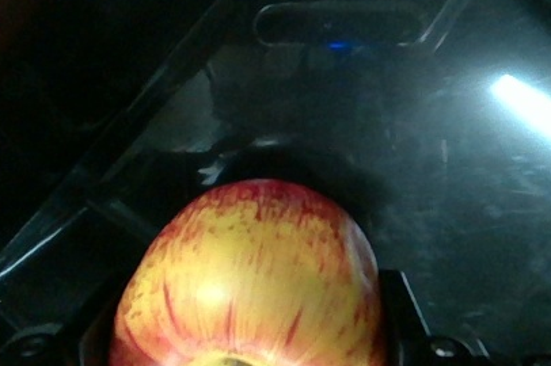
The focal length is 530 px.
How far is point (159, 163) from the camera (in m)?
0.184
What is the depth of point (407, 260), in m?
0.179
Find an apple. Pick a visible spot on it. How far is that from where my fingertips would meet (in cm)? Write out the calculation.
Where the fingertips would meet: at (255, 314), depth ~ 16.4 cm
Apple: at (243, 286), depth ~ 11.6 cm
Forward = object depth - fingertip depth = 11.6 - 16.4 = -4.8 cm
Right of the fingertips ~ 0.1 cm
Down from the fingertips ~ -2.5 cm
Distance = sqrt(forward**2 + right**2 + down**2) = sqrt((-4.8)**2 + 0.1**2 + (-2.5)**2) = 5.4 cm
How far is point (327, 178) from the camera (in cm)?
17.7
